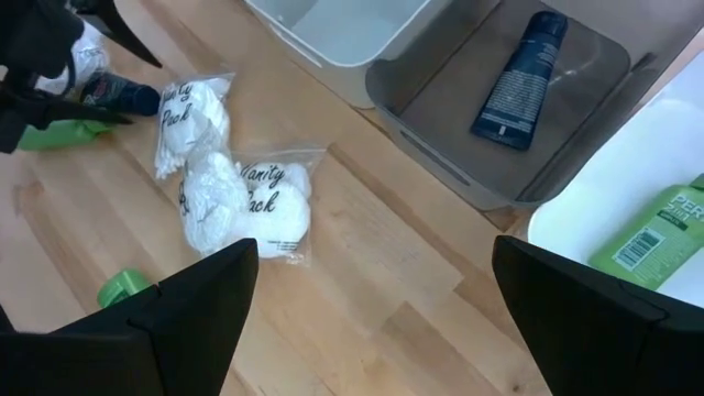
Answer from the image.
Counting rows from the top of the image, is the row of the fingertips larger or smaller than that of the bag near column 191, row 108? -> larger
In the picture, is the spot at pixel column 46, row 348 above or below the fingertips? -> below
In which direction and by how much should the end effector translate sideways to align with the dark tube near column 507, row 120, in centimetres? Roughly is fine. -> right: 11
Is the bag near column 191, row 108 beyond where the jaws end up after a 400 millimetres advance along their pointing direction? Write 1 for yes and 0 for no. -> 0
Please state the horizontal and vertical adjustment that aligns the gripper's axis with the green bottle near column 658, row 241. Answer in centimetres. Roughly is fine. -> right: 18, then down: 5
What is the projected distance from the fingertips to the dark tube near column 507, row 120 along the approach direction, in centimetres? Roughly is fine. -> 19
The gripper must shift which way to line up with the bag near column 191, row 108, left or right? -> left
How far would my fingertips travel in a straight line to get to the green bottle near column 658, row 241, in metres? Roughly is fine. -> 0.22
